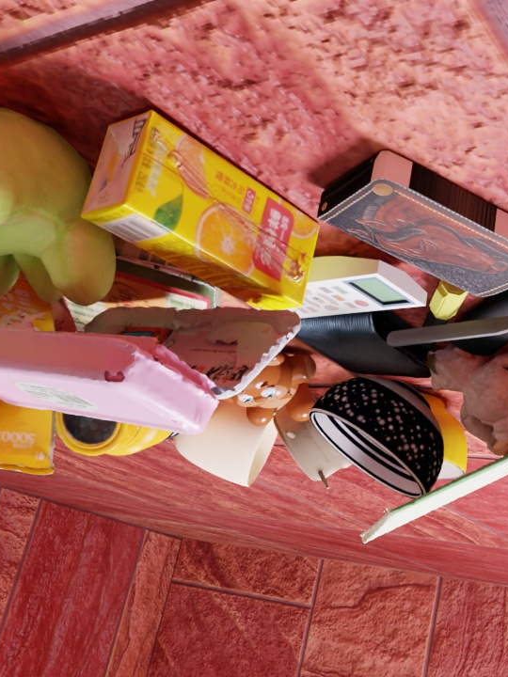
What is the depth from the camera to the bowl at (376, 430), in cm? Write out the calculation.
Edges: (326, 391), (439, 475)
Actual size parallel to the image plane ≈ 11.9 cm
Size in the image = √((439 − 326)² + (475 − 391)²) = 141 px
Focal length ≈ 860 px
Distance = focal length × actual size / size in the image = 860 × 11.9 / 141 = 72.6 cm
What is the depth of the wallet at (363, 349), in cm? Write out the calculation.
Edges: (297, 338), (429, 347)
Actual size parallel to the image plane ≈ 10.5 cm
Size in the image = √((429 − 297)² + (347 − 338)²) = 132 px
Distance = focal length × actual size / size in the image = 860 × 10.5 / 132 = 68.4 cm
